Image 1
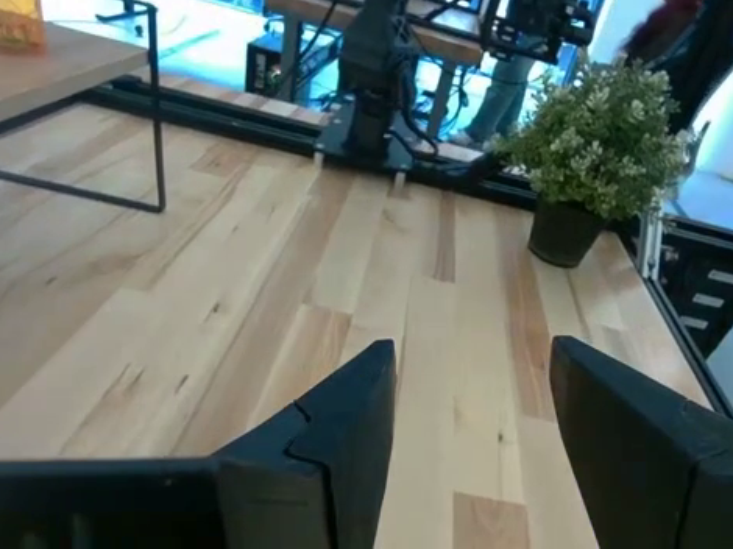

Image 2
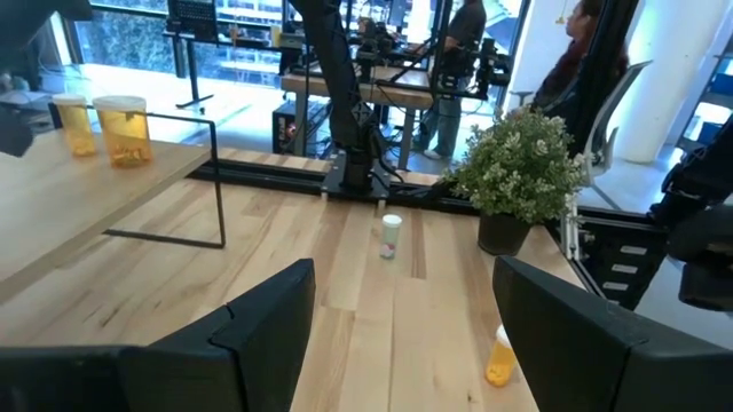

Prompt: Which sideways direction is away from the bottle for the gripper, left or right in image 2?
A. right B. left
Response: A. right

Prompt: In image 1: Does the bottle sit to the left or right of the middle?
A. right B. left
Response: B. left

